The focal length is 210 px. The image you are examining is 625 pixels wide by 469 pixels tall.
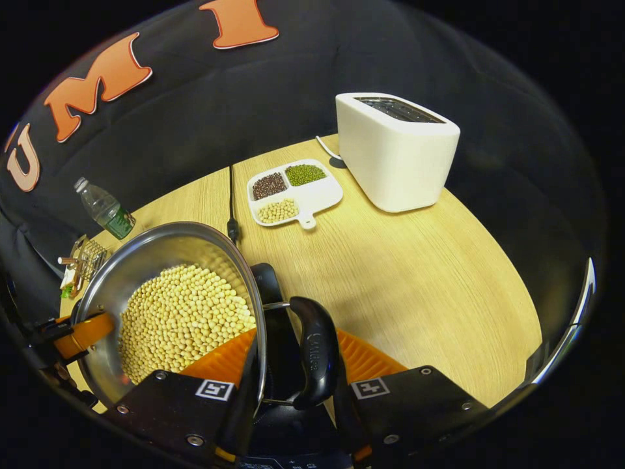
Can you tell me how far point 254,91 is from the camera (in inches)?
13.37

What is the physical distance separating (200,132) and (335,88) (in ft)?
1.13

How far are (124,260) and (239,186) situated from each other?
291 millimetres

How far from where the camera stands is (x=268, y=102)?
1.233 feet

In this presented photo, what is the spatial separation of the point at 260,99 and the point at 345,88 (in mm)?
209

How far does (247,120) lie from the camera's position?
39.9 centimetres

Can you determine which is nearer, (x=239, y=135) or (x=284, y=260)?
(x=284, y=260)

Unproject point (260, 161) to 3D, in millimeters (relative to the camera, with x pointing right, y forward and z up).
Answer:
(-122, 463, 202)

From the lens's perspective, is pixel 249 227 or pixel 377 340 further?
pixel 249 227

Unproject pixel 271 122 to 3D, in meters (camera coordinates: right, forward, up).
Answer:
(-0.091, 0.426, 0.305)

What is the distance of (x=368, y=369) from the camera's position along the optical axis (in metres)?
0.08

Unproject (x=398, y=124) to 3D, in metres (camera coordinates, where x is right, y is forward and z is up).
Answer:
(0.103, 0.195, 0.143)

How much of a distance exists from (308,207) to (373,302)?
19.3cm

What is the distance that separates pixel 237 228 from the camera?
31.8cm

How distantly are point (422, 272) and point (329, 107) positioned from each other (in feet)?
1.51

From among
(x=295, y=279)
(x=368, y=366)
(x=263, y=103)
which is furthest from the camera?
(x=263, y=103)

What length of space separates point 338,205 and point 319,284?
0.519ft

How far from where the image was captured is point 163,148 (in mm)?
369

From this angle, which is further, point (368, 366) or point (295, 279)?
point (295, 279)

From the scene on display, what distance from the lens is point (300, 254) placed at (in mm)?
294

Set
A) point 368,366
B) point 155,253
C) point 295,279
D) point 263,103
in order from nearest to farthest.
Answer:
1. point 368,366
2. point 155,253
3. point 295,279
4. point 263,103

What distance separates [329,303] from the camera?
0.25 m

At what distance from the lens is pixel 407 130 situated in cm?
19.2
